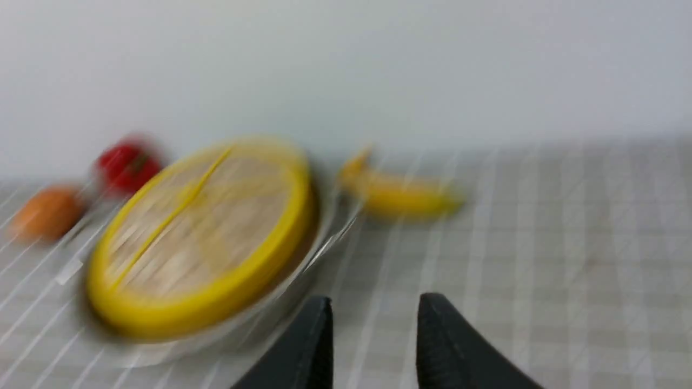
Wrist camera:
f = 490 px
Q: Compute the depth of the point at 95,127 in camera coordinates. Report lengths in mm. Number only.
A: 721
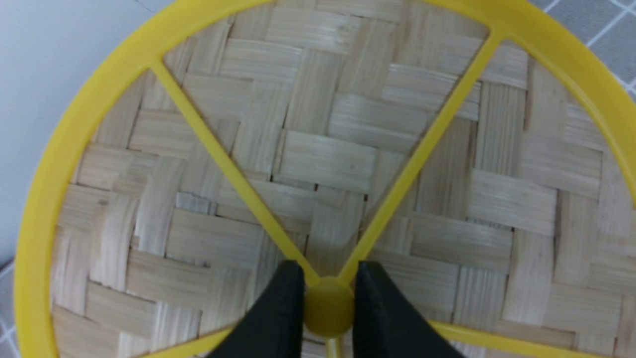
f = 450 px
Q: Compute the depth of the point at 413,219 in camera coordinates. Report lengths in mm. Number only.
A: 136
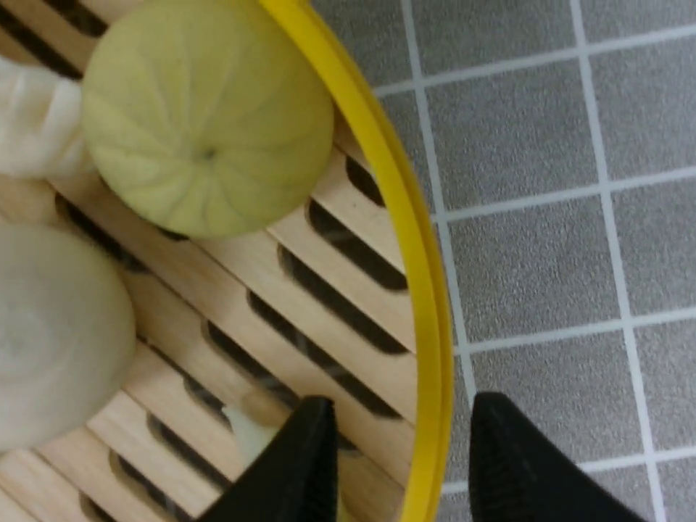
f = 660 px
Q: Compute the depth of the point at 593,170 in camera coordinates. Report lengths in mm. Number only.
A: 180
